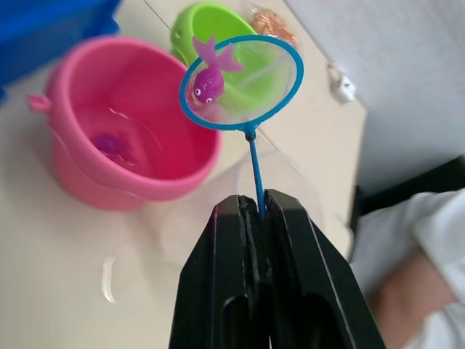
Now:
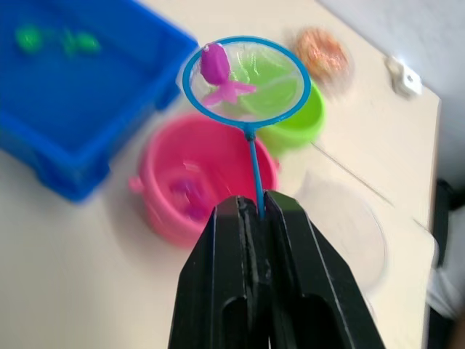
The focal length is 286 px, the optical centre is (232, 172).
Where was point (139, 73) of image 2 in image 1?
out of view
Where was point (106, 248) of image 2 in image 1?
out of view
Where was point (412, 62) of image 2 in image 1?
[349, 71]
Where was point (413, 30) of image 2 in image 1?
[354, 42]
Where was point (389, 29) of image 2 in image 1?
[335, 36]
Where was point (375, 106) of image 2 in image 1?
[314, 103]
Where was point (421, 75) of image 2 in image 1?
[355, 86]
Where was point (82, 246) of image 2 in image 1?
out of view
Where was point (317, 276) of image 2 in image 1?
on the gripper
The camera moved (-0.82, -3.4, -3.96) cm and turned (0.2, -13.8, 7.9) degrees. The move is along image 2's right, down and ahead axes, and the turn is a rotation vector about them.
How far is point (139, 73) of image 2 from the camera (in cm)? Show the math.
Same point in image 1: out of view, so can't triangulate
Depth ≈ 34.5 cm
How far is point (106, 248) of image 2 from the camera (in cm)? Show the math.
Same point in image 1: out of view, so can't triangulate
Depth ≈ 26.1 cm
